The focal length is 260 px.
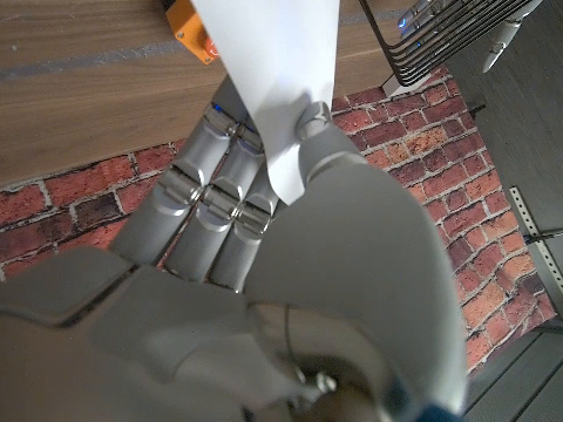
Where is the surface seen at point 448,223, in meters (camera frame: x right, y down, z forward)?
(0.524, 0.038, 0.887)

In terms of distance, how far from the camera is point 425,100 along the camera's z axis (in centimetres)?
99.8

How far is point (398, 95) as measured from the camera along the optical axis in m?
0.96

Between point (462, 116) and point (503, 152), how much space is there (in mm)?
1094

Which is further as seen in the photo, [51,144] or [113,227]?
[113,227]

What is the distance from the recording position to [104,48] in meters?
0.34

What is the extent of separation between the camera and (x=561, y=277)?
1744 mm

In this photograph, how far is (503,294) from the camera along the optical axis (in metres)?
0.85

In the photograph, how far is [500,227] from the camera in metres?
0.96

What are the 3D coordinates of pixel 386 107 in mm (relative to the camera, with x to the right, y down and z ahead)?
(346, -321, 930)

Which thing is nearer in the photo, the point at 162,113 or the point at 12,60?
the point at 12,60

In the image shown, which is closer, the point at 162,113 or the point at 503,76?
the point at 162,113

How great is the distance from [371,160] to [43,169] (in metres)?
0.83

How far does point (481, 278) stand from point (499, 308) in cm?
8.5

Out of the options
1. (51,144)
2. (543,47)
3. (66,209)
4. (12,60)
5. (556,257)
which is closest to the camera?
(12,60)

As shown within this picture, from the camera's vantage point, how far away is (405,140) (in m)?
0.92

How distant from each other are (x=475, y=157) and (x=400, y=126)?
11.83 inches

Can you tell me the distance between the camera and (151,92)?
44.8 centimetres

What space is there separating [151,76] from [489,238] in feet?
3.50

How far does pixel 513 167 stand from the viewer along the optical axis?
1.81 metres

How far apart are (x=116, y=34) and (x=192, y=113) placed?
0.742 feet

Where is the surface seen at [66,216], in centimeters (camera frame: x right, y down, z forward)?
(-45.3, 1.0, 50.3)

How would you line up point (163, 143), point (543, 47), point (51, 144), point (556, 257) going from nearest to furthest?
point (51, 144) < point (163, 143) < point (543, 47) < point (556, 257)
